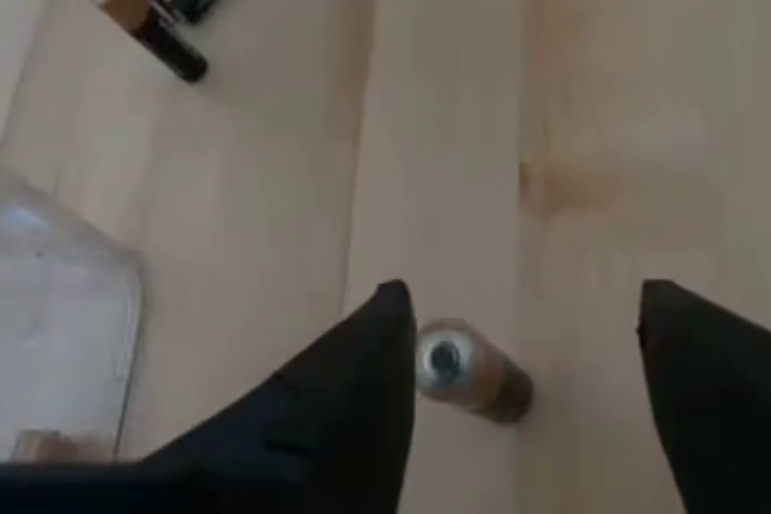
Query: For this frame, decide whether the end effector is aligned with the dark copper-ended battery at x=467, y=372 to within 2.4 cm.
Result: Yes
